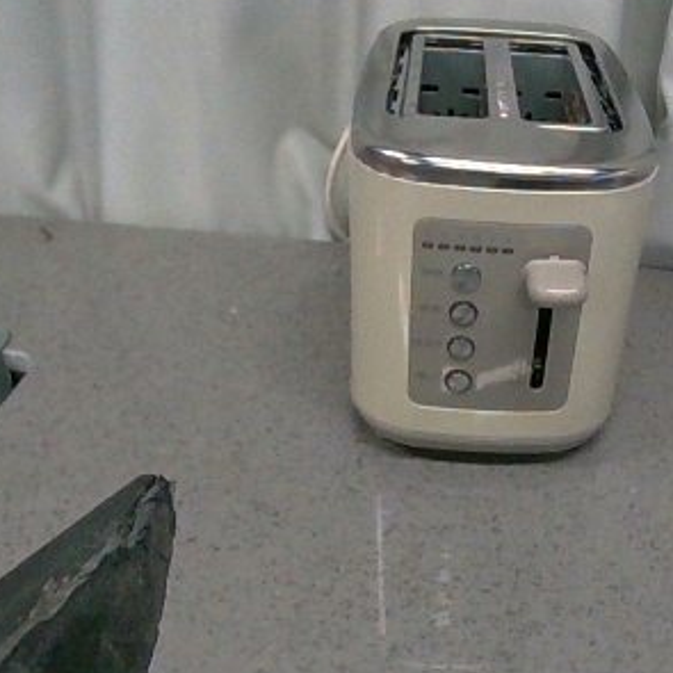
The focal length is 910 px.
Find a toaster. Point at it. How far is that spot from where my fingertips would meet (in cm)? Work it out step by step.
Where the fingertips would meet: pixel (550, 507), depth ≈ 10.2 cm
Toaster: pixel (500, 167), depth ≈ 41.0 cm
Ahead = object depth − fingertip depth = 41.0 − 10.2 = 30.8 cm
Right of the fingertips ≈ 0.9 cm
Down from the fingertips ≈ -9.7 cm
Total distance = √(ahead² + right² + down²) = √(30.8² + 0.9² + (-9.7)²) = 32.3 cm
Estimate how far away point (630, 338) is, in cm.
63.9
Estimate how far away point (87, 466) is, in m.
0.50
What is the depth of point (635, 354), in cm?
62.2
